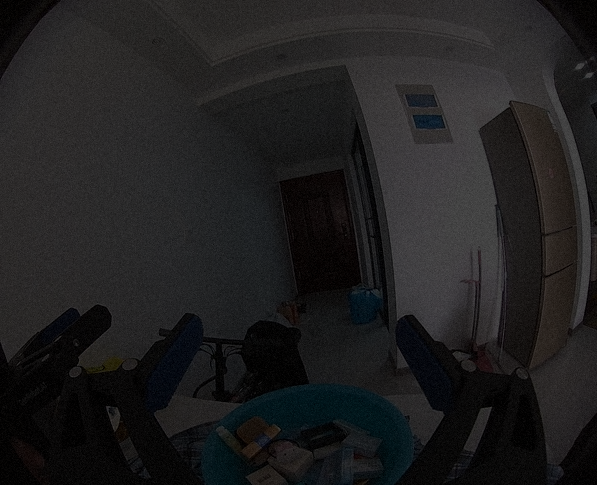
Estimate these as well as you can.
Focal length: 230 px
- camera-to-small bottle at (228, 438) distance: 0.29 m
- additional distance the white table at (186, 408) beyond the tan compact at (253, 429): 0.16 m
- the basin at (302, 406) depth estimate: 0.41 m
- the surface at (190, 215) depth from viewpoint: 1.44 m
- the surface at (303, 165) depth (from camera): 4.16 m
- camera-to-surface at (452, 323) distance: 1.35 m
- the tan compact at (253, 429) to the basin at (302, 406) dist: 0.13 m
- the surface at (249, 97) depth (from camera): 1.64 m
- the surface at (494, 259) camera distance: 1.24 m
